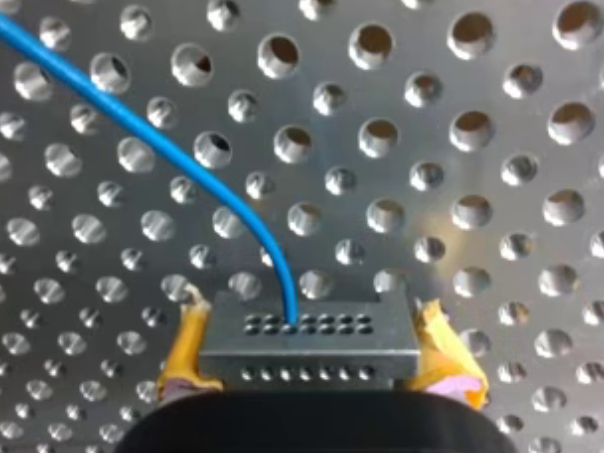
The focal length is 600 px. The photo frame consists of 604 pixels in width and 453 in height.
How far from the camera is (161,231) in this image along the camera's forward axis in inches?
6.35

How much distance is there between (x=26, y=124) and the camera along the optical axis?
0.492 feet

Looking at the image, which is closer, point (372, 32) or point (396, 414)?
point (396, 414)

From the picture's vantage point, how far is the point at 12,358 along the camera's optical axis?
0.641ft

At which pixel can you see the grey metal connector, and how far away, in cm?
(308, 352), 11.9 cm

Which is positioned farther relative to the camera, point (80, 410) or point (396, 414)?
point (80, 410)

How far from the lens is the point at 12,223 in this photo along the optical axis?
0.168m

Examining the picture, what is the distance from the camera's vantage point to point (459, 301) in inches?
6.09

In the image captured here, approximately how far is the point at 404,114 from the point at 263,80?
3.2 centimetres

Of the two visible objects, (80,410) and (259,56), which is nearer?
(259,56)

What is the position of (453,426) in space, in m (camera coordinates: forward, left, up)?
(0.085, -0.022, -0.029)

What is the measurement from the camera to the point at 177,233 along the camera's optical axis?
0.159 metres

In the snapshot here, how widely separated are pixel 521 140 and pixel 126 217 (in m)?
0.100

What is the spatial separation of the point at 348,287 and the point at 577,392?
0.070 meters

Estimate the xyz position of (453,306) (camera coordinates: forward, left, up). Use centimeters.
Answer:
(15.6, -4.0, -2.1)

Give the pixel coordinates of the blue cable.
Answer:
[130, 128]

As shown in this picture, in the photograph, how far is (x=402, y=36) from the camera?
0.125m

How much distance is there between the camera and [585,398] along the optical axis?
0.537 feet

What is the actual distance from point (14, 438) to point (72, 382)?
44 mm
